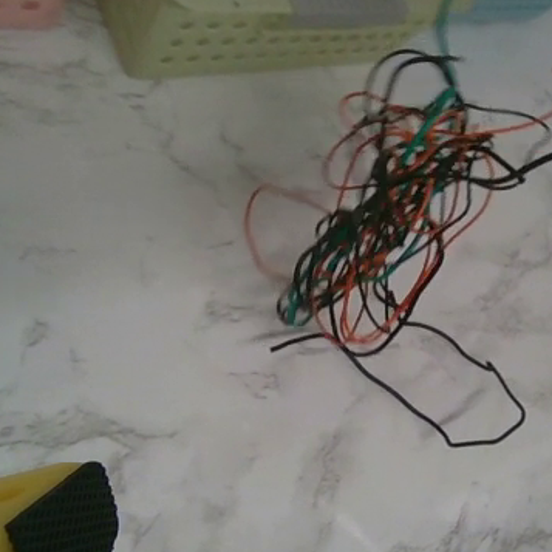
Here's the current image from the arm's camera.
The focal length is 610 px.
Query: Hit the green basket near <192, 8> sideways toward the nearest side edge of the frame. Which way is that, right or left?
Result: left
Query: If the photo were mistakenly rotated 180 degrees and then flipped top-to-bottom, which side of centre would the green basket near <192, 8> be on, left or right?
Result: right
